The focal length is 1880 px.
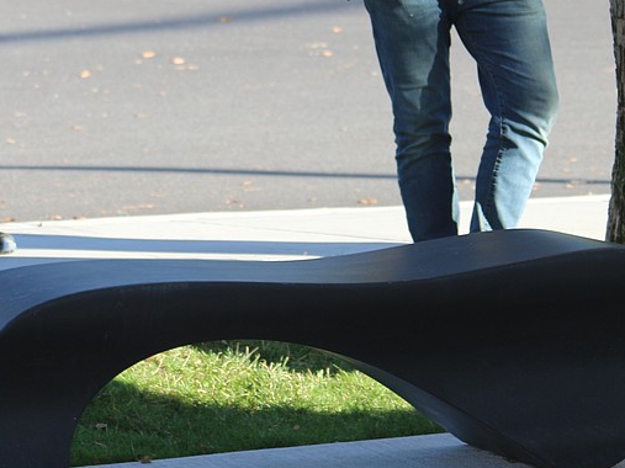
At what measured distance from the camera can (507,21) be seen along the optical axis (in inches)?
237

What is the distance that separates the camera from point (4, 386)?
14.5ft

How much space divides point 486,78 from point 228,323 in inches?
76.9

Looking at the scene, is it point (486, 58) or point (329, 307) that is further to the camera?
point (486, 58)

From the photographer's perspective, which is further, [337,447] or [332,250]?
[332,250]

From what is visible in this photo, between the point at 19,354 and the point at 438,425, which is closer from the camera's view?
the point at 19,354

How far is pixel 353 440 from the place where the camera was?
213 inches

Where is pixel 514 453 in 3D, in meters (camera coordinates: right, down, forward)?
(0.54, 0.59, 5.07)

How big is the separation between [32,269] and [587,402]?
149 cm

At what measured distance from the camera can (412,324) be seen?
4788 mm

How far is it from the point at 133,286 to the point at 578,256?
1.17 meters

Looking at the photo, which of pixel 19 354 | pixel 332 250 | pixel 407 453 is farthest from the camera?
pixel 332 250

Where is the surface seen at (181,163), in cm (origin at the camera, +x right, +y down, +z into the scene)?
(-73, -39, 1049)

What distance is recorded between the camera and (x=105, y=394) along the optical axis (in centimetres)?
564

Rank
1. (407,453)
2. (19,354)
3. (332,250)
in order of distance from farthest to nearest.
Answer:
(332,250) → (407,453) → (19,354)

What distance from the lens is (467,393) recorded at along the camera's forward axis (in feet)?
16.1

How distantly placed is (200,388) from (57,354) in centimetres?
134

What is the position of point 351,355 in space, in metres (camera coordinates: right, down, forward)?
(0.10, 0.31, 4.76)

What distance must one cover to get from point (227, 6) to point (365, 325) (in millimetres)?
12925

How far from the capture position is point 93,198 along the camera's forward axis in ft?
31.0

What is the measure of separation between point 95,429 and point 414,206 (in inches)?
53.5

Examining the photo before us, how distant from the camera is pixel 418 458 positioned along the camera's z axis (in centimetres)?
516

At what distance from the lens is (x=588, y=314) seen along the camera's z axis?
4965 millimetres
